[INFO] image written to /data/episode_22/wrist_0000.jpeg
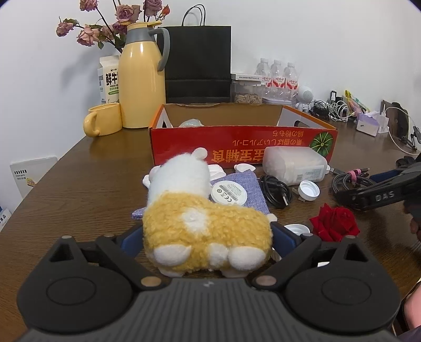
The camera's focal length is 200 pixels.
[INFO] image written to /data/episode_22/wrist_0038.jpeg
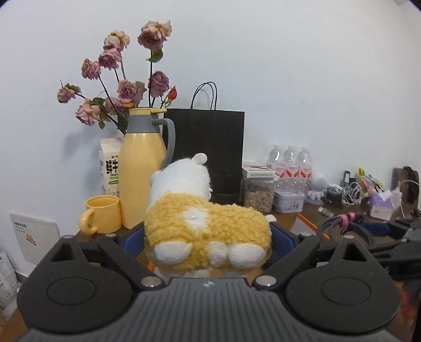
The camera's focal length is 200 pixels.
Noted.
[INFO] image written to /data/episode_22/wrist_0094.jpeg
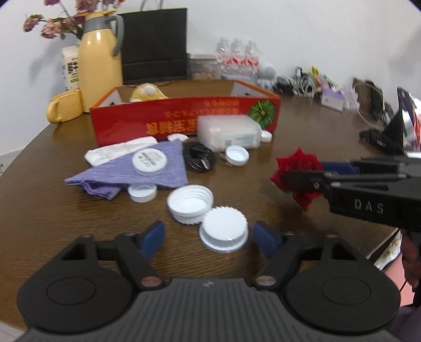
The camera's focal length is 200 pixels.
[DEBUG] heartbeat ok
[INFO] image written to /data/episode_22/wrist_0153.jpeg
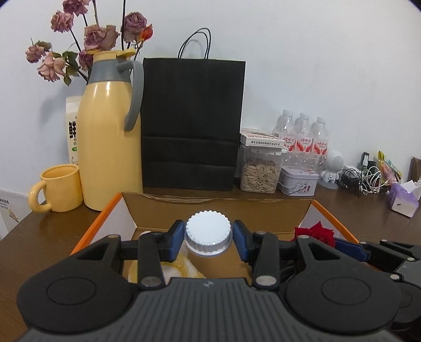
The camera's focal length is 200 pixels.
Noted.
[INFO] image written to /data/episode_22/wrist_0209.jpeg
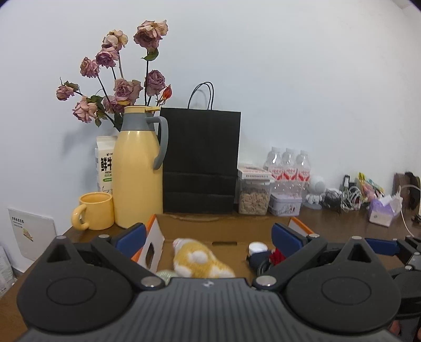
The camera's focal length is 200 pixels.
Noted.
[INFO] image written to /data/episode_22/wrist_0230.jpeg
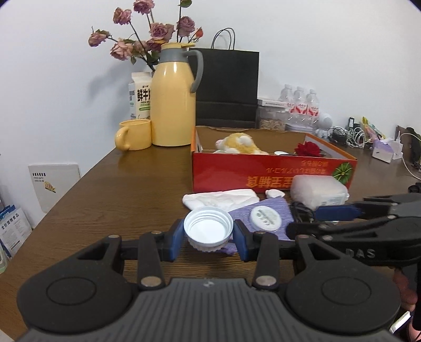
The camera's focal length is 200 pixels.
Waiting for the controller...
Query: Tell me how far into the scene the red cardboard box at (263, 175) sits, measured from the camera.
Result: 12.1 in.
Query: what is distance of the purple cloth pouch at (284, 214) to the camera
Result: 9.5 in.
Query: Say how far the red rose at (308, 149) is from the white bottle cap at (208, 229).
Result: 12.2 in.
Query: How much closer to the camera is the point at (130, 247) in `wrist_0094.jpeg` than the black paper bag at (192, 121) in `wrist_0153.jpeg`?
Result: 14.4 in.
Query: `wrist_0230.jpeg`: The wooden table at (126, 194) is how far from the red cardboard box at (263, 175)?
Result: 9.0 in.
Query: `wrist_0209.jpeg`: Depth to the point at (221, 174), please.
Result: 23.8 in.
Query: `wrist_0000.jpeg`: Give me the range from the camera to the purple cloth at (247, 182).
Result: 9.3 in.
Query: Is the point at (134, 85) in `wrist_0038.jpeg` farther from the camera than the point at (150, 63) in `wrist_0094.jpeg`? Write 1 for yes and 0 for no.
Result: 0
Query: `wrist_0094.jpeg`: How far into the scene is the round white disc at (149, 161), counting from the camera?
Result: 8.5 in.
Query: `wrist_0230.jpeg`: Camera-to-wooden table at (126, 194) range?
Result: 12.2 in.
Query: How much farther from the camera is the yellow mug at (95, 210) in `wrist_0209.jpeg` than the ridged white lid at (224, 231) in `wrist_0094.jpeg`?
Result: 10.8 in.
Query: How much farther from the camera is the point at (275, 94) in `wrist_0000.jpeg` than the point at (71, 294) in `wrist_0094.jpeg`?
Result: 26.6 in.
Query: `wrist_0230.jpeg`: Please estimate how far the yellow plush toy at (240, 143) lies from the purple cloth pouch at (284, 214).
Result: 6.1 in.
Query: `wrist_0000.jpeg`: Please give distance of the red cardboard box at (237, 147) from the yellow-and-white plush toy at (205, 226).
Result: 7.5 in.
